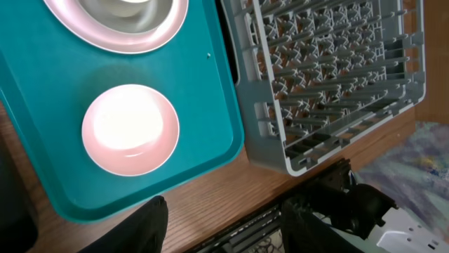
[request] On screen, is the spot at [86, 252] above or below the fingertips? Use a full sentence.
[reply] The spot at [86, 252] appears below the fingertips in the photo.
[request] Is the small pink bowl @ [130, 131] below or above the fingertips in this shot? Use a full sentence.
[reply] In the shot, the small pink bowl @ [130, 131] is above the fingertips.
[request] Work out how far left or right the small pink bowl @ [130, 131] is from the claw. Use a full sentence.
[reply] Compared with the fingertips, the small pink bowl @ [130, 131] sits off to the side by 13.9 cm left.
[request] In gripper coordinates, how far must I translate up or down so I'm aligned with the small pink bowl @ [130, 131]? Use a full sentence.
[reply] In the gripper's own frame, the vertical correction needed to align with the small pink bowl @ [130, 131] is 7.9 cm down.
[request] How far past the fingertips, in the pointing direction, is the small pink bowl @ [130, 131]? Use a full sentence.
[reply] The remaining forward travel before the fingers are even with the small pink bowl @ [130, 131] is 22.5 cm.
